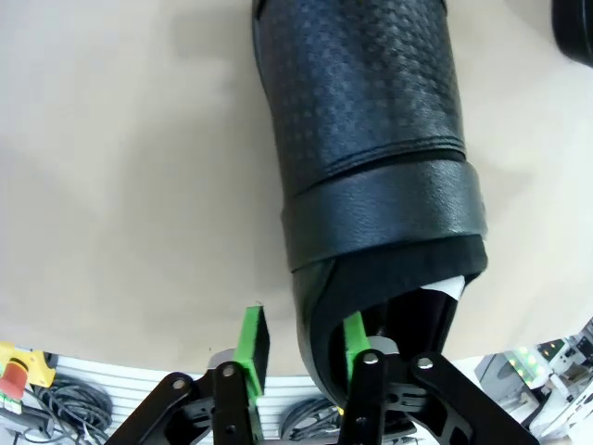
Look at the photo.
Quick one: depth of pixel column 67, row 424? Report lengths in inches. 15.5
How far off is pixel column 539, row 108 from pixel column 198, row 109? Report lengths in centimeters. 21.9
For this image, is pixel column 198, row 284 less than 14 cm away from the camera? no
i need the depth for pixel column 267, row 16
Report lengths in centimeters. 11.1
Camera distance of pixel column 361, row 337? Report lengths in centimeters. 11.1
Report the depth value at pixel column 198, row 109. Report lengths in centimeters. 14.4
